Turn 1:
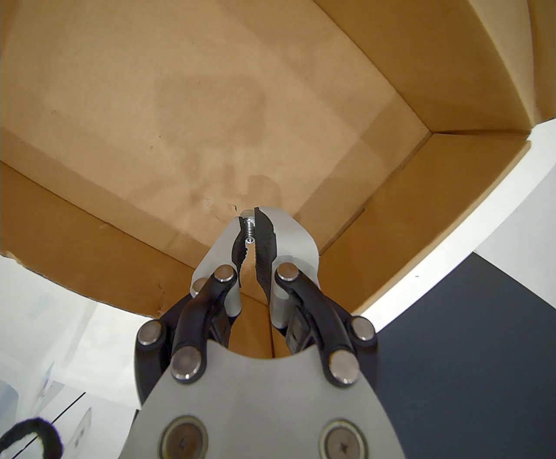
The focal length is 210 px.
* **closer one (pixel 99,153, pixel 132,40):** Pixel 132,40.
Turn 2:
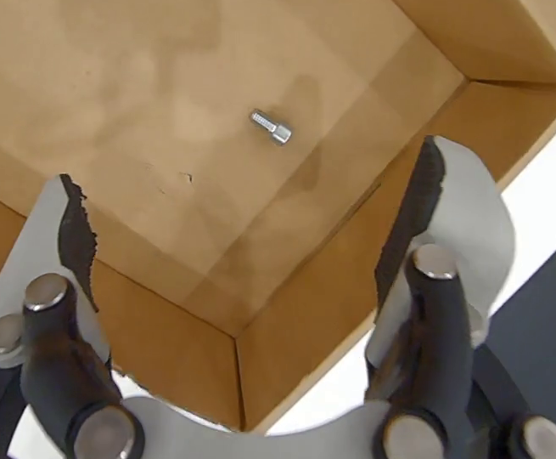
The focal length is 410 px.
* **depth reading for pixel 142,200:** 214 millimeters.
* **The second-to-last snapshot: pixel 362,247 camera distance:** 148 millimeters.
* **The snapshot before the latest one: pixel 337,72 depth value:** 130 millimeters.
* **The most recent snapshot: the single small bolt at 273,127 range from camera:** 203 millimeters.
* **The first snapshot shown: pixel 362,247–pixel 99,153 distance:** 196 millimeters.
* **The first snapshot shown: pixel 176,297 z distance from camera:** 148 millimeters.
